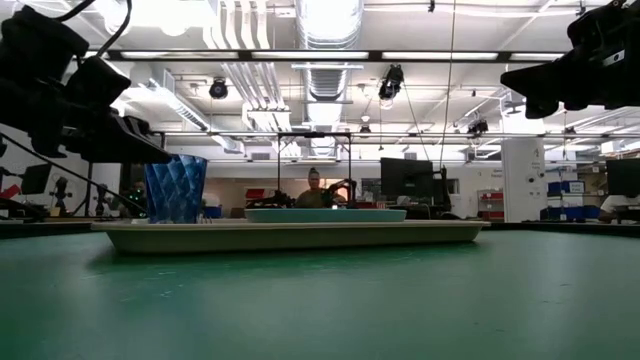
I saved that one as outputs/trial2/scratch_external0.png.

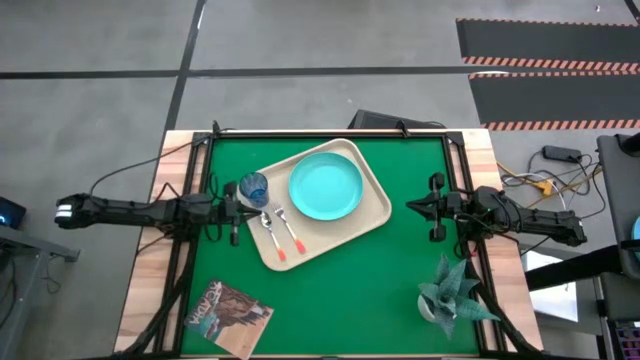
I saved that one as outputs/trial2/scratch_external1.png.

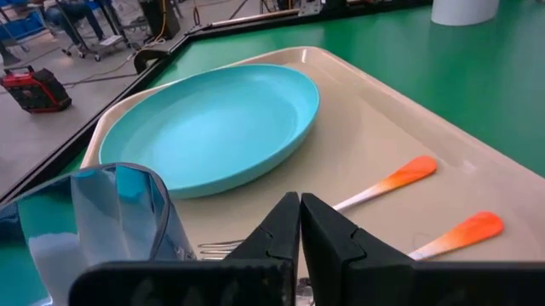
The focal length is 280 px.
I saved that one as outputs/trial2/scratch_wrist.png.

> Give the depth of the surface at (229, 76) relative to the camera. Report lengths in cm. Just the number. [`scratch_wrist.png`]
38.0
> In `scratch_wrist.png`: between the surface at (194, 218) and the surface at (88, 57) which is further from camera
surface at (88, 57)
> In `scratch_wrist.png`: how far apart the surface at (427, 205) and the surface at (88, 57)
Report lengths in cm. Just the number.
426.1
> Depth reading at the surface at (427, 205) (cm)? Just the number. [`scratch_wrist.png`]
17.9
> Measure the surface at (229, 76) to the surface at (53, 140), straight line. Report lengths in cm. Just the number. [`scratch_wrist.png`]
237.3
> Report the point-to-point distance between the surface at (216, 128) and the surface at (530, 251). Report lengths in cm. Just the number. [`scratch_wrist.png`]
27.9
